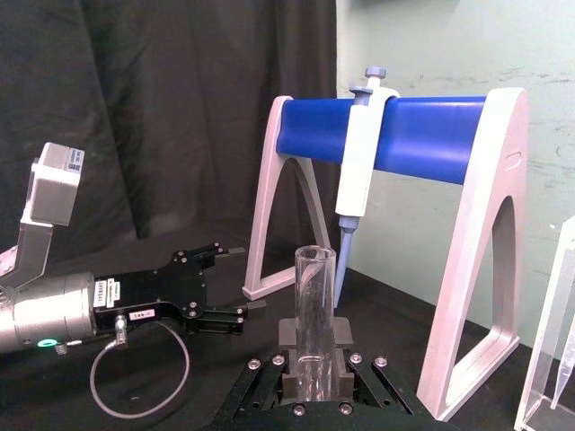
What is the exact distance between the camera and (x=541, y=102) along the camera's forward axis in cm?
56.8

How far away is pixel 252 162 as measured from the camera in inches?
32.74

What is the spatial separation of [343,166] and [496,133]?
0.13 meters

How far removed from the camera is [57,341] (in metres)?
0.29

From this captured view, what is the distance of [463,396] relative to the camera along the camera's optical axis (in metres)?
0.33

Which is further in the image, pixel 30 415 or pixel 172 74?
pixel 172 74

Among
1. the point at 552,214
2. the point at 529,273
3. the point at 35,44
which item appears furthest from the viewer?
the point at 529,273

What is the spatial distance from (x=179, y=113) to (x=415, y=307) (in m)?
0.57

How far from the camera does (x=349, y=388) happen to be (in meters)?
0.13

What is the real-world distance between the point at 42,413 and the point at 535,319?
0.78m

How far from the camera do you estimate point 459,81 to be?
2.148 ft

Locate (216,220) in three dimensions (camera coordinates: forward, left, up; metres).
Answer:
(0.820, 0.164, -0.010)

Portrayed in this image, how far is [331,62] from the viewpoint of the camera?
80.8 cm

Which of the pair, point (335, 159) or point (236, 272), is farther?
point (236, 272)

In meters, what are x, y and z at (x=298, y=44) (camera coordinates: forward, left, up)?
(0.774, -0.026, 0.378)

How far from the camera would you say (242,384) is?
0.399ft

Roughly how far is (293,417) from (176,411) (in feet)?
0.98

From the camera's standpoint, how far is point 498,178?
25.8 cm

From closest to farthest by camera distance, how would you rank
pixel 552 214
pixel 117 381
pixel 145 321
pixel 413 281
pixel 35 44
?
pixel 145 321 → pixel 117 381 → pixel 35 44 → pixel 552 214 → pixel 413 281

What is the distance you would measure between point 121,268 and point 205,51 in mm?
449

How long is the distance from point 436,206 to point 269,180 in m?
0.45

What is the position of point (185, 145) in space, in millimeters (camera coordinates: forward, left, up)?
(743, 213, 150)

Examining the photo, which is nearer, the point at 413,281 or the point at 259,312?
the point at 259,312
